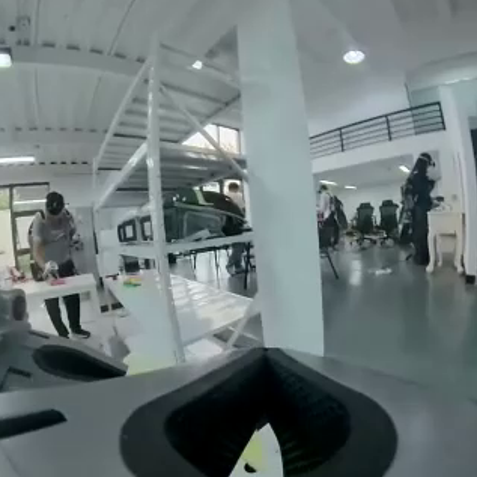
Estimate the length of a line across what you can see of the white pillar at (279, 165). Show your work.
Actual size ≈ 32.6 cm
Endpoints: (246, 169), (312, 163)
Size in pixels = sqrt((312 - 246)^2 + (169 - 163)^2) = 66 px
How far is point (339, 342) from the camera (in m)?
1.546
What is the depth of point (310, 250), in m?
1.107
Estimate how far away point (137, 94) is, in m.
1.001
